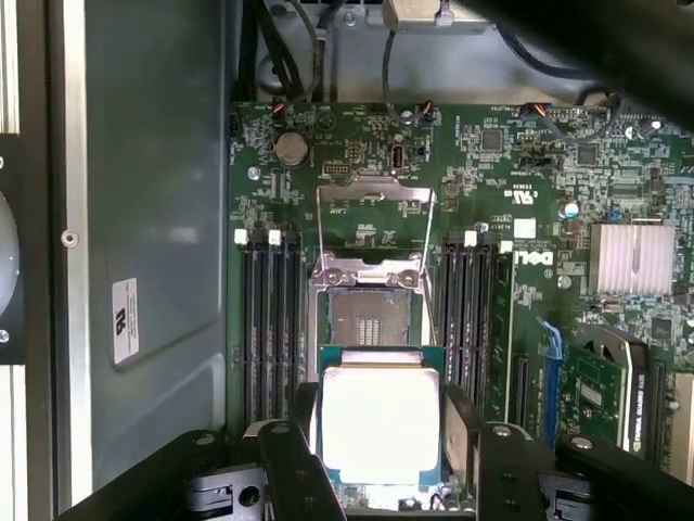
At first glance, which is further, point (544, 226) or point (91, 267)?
point (544, 226)

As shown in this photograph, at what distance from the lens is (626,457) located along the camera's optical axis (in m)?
0.097

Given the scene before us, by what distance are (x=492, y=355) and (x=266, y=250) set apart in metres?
0.153

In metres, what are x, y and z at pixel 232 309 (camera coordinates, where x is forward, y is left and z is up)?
(0.274, 0.074, -0.028)

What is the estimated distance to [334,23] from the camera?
0.275 m

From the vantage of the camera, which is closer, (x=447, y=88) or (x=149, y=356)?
(x=149, y=356)

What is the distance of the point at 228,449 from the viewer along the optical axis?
105 mm

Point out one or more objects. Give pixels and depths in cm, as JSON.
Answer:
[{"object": "cpu", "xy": [380, 424], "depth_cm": 15.1}, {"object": "socket", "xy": [369, 317], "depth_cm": 26.8}]

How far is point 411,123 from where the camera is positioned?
0.865 feet

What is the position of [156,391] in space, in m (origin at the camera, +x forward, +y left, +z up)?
(0.188, 0.085, -0.056)

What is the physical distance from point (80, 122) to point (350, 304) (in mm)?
178

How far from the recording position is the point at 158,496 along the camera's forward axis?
3.41 inches

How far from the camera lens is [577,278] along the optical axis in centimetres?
26.5

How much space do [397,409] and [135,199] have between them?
124 mm

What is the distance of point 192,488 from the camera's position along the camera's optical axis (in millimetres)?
94

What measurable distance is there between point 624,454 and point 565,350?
166 mm

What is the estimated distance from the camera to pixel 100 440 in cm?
14.4

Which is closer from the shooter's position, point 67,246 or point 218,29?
point 67,246
